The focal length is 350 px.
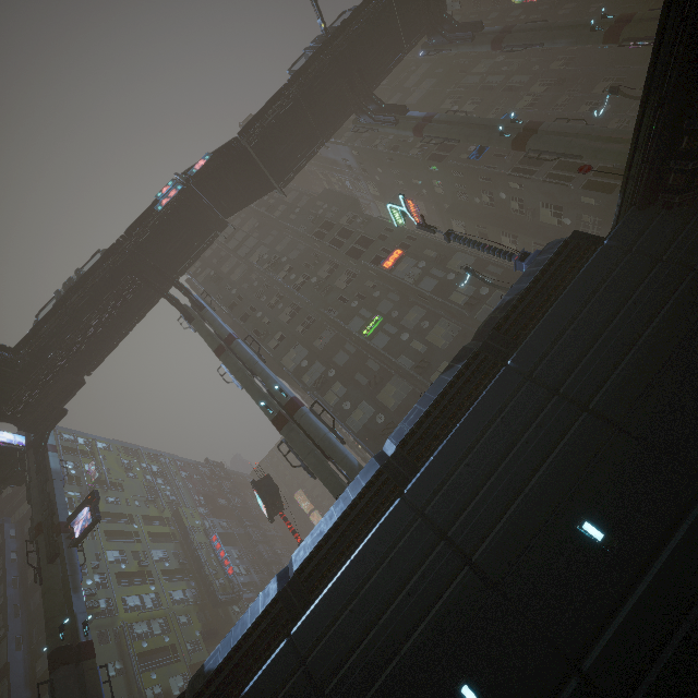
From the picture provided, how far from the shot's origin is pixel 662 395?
34.4 ft

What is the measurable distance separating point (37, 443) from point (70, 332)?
32.6 ft

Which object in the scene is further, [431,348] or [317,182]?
[317,182]

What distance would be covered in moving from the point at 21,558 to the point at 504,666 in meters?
48.7

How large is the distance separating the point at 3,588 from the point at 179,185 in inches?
1626

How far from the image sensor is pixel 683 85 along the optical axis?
31.2 ft

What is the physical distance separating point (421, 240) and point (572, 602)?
94.5 ft

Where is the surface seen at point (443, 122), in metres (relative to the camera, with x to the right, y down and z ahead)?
(7.58, -18.18, 28.03)

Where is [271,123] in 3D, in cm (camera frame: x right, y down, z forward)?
(-636, -1838, 2848)

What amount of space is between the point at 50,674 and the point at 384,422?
2271 cm

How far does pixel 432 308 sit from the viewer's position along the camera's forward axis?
91.9 feet

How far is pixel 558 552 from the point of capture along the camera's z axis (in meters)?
9.88

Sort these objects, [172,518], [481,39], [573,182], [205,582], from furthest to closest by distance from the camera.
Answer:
[172,518], [205,582], [481,39], [573,182]

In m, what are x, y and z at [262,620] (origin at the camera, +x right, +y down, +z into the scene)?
(-3.18, 9.93, 12.79)

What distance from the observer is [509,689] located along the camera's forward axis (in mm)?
9062

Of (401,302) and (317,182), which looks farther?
(317,182)

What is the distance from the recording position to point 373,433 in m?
24.3

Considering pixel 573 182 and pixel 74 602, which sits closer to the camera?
pixel 74 602

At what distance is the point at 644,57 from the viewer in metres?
30.9

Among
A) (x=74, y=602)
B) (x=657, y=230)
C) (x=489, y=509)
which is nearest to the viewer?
(x=489, y=509)

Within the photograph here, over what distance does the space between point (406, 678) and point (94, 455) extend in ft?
194

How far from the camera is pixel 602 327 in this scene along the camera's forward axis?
1189 centimetres

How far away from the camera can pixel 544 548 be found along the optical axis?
396 inches
